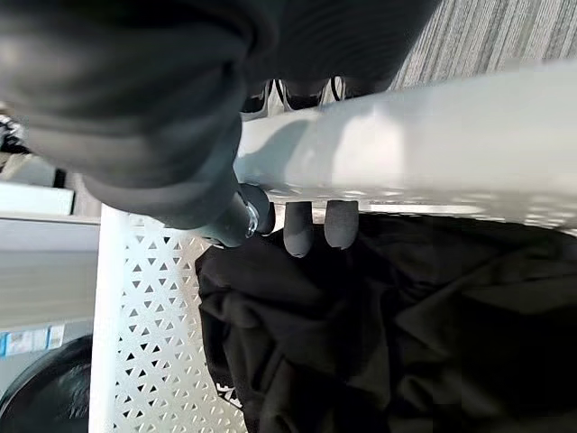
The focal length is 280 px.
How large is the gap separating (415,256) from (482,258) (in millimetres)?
31

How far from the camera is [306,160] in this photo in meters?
0.093

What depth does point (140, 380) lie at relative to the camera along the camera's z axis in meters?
0.208

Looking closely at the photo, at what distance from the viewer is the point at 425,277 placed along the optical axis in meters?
0.156

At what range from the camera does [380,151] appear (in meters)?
0.076

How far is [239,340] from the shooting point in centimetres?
18.7

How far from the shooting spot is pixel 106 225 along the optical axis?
18.1cm

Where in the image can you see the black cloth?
(405,333)

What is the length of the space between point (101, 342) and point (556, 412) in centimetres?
24.6

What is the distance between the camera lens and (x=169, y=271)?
0.217 m

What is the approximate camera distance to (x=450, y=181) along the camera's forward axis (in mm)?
68

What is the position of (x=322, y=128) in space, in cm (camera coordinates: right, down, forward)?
(1.4, -3.1, 8.6)

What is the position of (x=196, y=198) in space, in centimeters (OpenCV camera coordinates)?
(-1.9, -0.7, 6.8)

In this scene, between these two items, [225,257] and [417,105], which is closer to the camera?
[417,105]

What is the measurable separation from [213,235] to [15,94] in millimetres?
64

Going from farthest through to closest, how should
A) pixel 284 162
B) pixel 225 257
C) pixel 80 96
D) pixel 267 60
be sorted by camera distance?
pixel 225 257
pixel 284 162
pixel 267 60
pixel 80 96

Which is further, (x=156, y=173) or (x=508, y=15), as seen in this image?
(x=508, y=15)

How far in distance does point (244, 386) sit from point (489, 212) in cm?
16.7
